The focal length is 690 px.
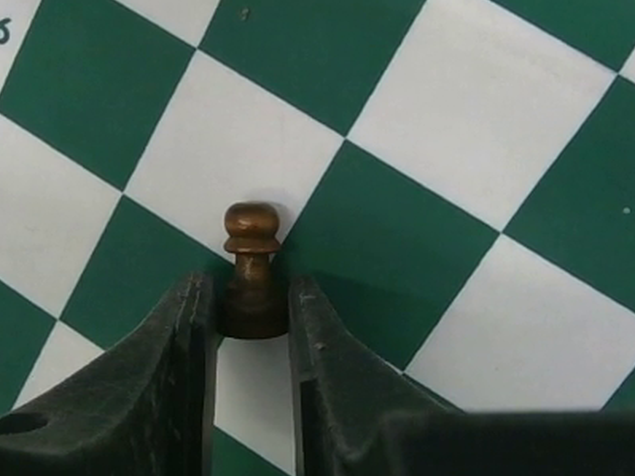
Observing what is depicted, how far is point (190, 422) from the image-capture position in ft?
0.31

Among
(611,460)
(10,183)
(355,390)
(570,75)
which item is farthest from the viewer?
(10,183)

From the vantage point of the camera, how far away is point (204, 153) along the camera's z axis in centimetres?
15.0

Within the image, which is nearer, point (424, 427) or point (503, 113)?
point (424, 427)

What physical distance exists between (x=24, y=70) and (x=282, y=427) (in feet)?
0.33

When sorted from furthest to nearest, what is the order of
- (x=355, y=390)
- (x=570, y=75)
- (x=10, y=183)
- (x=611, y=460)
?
(x=10, y=183), (x=570, y=75), (x=355, y=390), (x=611, y=460)

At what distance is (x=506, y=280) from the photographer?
0.14 meters

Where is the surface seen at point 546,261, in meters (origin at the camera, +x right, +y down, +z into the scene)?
(0.046, 0.005, 0.142)

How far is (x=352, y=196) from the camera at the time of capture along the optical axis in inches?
5.76

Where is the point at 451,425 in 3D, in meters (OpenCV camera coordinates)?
(0.006, 0.009, 0.034)

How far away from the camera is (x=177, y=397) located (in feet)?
0.30

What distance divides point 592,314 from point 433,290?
32 millimetres

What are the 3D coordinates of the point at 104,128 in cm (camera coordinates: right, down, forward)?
(-4.8, -2.5, 15.3)

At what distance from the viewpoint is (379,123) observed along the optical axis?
0.465 ft

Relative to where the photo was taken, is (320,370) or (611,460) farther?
(320,370)

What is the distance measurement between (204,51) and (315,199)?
0.130 ft

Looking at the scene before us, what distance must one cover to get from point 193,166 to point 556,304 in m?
0.08

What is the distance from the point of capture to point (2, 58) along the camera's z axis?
6.05 inches

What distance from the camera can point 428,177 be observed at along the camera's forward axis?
14.2cm

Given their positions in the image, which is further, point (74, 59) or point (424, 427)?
point (74, 59)

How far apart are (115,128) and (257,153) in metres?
0.03

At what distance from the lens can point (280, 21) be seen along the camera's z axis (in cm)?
14.0

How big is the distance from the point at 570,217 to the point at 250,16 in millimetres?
76
